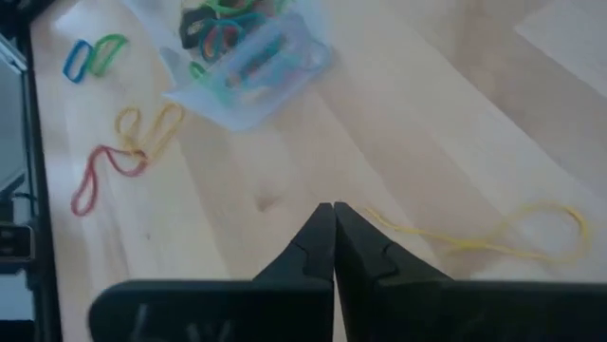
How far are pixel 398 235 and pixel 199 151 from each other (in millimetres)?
198

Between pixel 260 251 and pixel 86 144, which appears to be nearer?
pixel 260 251

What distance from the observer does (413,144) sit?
0.741 ft

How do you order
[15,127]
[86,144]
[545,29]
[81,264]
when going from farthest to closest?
[15,127] → [86,144] → [81,264] → [545,29]

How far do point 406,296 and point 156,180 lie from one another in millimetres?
306

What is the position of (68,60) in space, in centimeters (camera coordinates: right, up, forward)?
(-33.2, 15.6, 43.5)

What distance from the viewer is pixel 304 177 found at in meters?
0.250

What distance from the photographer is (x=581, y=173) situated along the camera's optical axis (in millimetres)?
184

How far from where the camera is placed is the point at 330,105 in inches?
10.29

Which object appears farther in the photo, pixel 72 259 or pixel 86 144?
pixel 86 144

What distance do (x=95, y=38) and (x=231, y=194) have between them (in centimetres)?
35.1

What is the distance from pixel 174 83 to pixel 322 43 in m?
0.174

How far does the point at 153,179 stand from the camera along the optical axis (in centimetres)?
31.0

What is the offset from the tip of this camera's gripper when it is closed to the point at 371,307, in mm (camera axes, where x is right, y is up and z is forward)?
(4, -10, -45)

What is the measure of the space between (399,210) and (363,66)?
12.5 centimetres

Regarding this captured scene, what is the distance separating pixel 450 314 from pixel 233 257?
0.764ft

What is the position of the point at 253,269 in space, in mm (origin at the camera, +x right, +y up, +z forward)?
(-38, -78, 242)

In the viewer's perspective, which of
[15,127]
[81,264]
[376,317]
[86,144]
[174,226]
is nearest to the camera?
[376,317]

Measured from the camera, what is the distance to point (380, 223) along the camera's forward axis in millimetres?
218

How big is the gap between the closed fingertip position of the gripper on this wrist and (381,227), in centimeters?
11.9

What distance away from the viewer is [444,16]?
248mm

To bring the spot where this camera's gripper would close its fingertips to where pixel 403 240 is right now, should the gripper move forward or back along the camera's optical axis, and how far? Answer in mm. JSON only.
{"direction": "forward", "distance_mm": 100}

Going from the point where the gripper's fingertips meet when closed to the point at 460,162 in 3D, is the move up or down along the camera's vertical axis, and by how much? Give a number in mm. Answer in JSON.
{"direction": "up", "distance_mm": 23}

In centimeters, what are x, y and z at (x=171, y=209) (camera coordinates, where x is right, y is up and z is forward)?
(-12.3, -3.7, 29.0)

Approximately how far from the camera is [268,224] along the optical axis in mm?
249

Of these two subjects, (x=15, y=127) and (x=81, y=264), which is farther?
(x=15, y=127)

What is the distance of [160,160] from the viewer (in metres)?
0.314
